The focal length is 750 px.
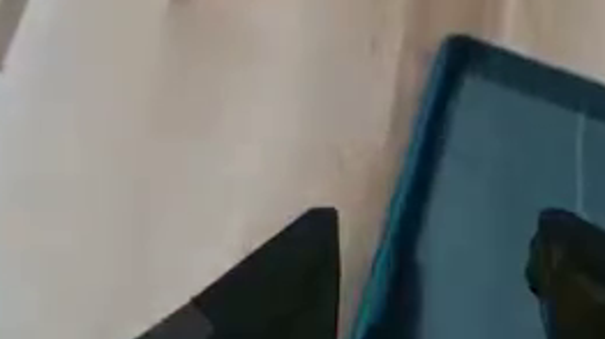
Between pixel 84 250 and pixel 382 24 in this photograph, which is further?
pixel 382 24

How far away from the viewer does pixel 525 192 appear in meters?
0.262

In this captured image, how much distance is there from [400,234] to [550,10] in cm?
11.6

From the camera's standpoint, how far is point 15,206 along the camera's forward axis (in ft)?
0.807

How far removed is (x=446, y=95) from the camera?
273 mm

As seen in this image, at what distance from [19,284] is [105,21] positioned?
0.094 meters

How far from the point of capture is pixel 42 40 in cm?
26.6

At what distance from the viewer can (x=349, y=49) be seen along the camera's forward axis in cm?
27.7

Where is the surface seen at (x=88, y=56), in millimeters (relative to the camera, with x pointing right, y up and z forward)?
(-73, 40, 266)

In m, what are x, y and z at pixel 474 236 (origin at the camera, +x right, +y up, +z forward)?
(0.060, -0.023, 0.256)

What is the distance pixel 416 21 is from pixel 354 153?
6.1 centimetres

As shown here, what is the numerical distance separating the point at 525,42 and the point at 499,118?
37 millimetres

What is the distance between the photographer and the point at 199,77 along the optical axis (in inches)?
10.51

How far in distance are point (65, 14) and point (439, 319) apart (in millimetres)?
167

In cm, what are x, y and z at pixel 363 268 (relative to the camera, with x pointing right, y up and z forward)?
(2.1, -3.3, 24.9)

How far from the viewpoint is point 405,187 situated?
0.259m

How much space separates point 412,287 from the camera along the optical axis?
0.813 ft

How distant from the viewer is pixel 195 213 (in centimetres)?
25.0

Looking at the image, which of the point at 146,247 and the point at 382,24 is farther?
the point at 382,24

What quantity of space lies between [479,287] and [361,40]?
0.328 ft
